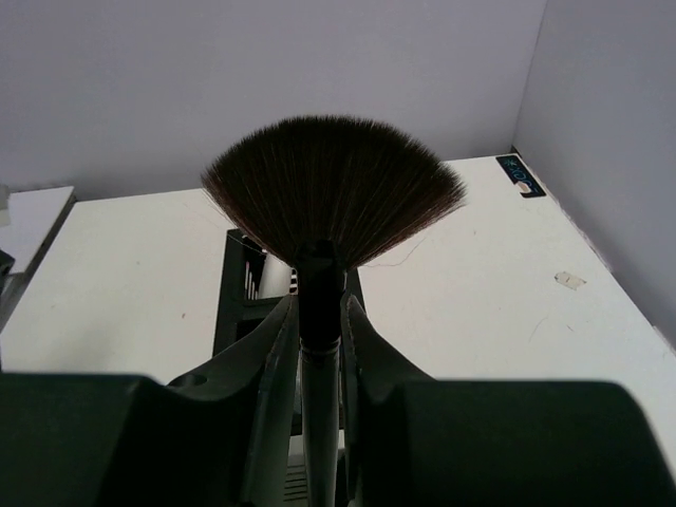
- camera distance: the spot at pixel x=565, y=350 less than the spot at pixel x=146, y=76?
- yes
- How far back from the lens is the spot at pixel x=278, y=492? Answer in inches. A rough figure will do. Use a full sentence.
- The z-distance from the camera to the spot at pixel x=278, y=492 is 3 inches.
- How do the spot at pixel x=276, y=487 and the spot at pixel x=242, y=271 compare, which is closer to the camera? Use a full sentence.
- Of the spot at pixel x=276, y=487 and the spot at pixel x=242, y=271, the one in front from the camera's view is the spot at pixel x=276, y=487.
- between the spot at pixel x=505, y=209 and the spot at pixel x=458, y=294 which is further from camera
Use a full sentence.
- Seen from the camera, of the spot at pixel x=505, y=209 and the spot at pixel x=458, y=294 the further one is the spot at pixel x=505, y=209.
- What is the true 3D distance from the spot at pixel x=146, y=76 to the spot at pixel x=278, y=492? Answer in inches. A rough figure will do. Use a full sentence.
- The Euclidean distance from the spot at pixel x=146, y=76 to the spot at pixel x=278, y=492 measures 25 inches.
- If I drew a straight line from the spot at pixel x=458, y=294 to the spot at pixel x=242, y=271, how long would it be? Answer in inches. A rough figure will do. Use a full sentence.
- The estimated distance from the spot at pixel x=242, y=271 to the spot at pixel x=458, y=294 is 10 inches.
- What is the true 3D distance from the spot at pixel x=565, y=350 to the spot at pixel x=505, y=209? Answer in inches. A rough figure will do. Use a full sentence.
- The segment joining the spot at pixel x=565, y=350 and the spot at pixel x=505, y=209 has a length of 9 inches.
